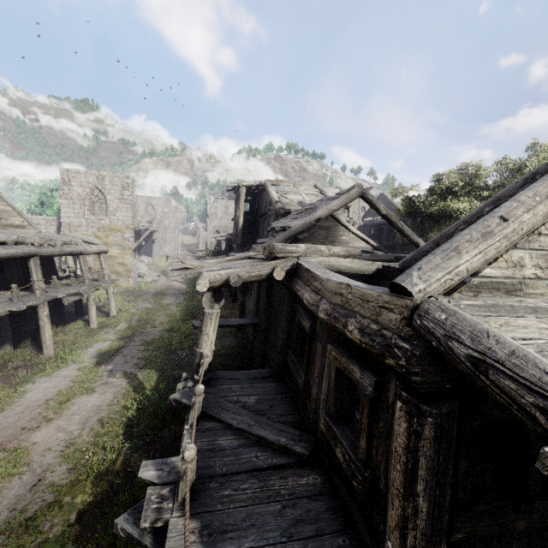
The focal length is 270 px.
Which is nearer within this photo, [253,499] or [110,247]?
[253,499]

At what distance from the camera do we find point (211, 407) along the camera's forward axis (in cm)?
576

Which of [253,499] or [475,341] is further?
[253,499]

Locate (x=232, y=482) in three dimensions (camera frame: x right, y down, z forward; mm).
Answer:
(-628, 3151, 4141)

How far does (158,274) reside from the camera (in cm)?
3581

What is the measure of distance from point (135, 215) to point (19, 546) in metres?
30.0

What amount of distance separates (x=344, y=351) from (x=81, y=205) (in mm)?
30710

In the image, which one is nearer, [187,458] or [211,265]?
[187,458]

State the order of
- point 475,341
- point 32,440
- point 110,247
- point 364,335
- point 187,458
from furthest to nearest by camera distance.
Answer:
point 110,247 → point 32,440 → point 187,458 → point 364,335 → point 475,341

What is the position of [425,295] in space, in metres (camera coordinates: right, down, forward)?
(1.57, 0.23, 2.84)

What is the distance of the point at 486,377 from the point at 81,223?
3229 cm

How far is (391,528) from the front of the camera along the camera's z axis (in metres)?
2.67

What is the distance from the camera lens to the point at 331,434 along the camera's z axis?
13.4 feet

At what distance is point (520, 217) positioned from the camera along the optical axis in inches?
117

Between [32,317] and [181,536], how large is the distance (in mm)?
16867

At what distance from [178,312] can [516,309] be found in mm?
20814

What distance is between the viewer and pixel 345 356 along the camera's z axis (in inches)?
151

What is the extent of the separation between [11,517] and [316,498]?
231 inches

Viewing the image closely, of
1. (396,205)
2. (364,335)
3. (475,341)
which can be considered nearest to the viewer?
(475,341)

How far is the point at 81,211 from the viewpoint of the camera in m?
26.5

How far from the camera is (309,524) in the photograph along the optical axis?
3.58 metres

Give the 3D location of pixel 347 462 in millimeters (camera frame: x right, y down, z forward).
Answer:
(966, 2491, 3615)

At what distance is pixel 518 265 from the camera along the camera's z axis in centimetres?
323
